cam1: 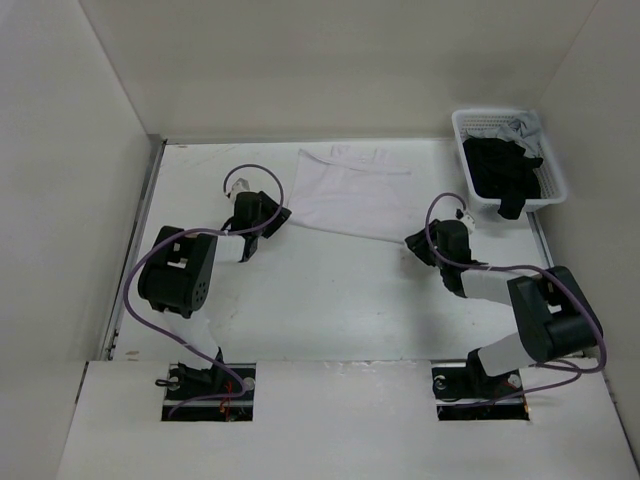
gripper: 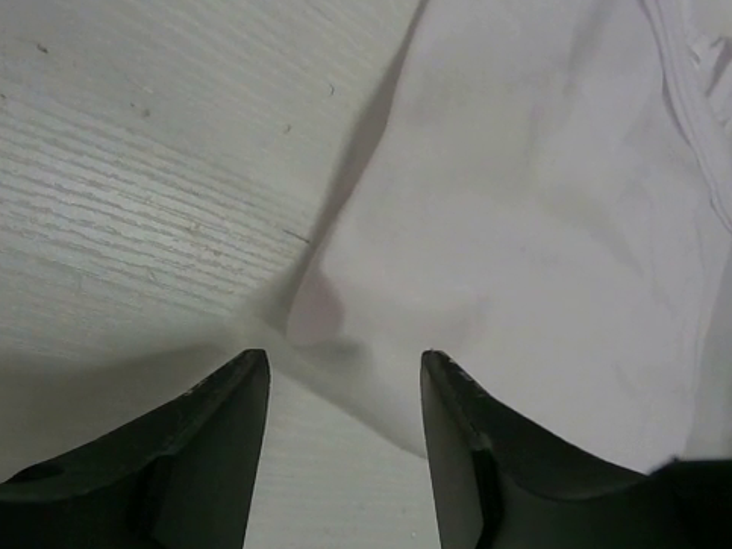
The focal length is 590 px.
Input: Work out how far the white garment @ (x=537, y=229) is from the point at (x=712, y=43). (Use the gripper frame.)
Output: Around 231 millimeters, point to point.
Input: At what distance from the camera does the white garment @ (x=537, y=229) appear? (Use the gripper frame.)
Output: The white garment @ (x=537, y=229) sits about 256 millimeters away.
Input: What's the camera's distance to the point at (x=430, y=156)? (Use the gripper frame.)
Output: 205 millimeters.
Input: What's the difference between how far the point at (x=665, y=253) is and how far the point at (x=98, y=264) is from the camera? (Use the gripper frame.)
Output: Roughly 230 millimeters farther from the camera.
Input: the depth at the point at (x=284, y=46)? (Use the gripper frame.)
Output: Around 160 millimeters.
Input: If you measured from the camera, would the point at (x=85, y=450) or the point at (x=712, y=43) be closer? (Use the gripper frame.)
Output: The point at (x=85, y=450) is in front.
